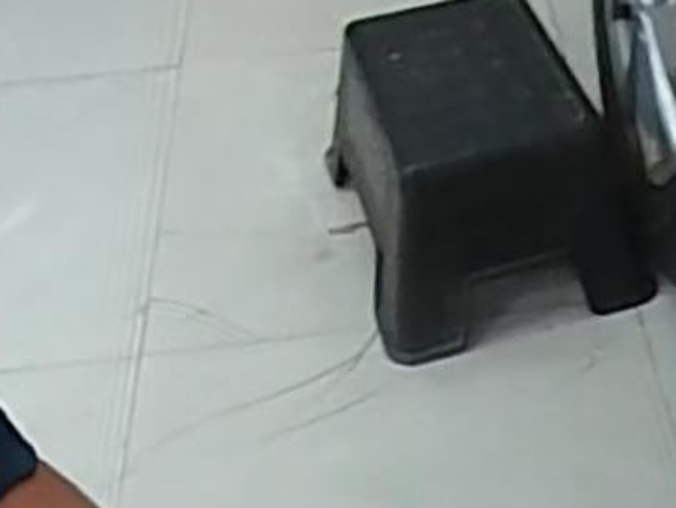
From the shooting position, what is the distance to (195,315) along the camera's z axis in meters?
1.54

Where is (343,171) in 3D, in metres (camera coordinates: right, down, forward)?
(0.008, -0.110, 1.561)

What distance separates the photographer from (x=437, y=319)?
1.45 meters

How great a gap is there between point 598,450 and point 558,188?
306 mm

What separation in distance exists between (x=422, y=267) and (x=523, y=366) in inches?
7.15

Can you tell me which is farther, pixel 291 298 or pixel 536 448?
pixel 291 298

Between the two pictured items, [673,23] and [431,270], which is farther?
[431,270]

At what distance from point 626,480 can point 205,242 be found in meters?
0.69

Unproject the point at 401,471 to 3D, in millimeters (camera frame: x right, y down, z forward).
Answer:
(75, 253, 1375)

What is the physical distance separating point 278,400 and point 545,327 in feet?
1.10

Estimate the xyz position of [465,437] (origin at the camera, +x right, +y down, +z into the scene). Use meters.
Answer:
(0.150, 0.215, 1.375)

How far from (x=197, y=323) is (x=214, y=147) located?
0.56 metres

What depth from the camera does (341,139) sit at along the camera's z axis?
5.096 feet

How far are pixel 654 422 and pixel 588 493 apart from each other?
0.376 feet

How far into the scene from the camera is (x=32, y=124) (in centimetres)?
200.4

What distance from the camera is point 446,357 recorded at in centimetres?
142.4

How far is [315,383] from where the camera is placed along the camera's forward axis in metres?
1.44

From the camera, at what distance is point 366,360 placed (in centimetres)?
143.9

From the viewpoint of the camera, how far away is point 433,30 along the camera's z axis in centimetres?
149.1

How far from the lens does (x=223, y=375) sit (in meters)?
1.48

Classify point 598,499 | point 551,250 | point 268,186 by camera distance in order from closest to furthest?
point 598,499 < point 551,250 < point 268,186

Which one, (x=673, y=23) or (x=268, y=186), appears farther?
(x=268, y=186)

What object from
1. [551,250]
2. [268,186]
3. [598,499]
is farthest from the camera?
[268,186]
